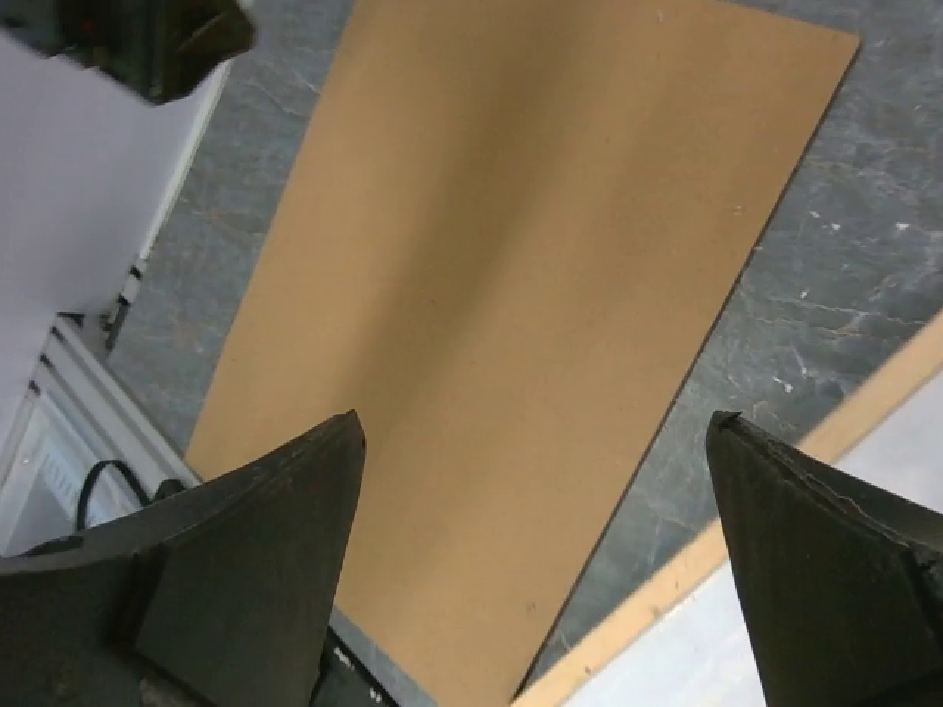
How far do the fingertips need to slide left or right to match up with the brown backing board seen at (554, 146)? No need to be exact. Say it as you would aloud.

one centimetre to the right

How much approach distance remains between the fingertips and the brown backing board seen at (554, 146)? No need to be exact. Say it as you would aloud.

twenty-two centimetres

